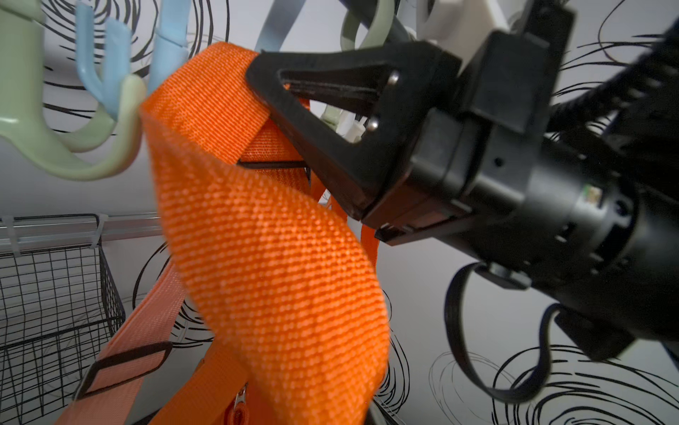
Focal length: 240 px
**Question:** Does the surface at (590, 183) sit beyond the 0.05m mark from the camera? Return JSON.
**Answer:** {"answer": true}

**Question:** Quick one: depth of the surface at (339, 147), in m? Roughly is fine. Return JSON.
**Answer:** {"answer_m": 0.09}

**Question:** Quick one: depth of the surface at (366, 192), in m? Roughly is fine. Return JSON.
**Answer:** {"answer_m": 0.08}

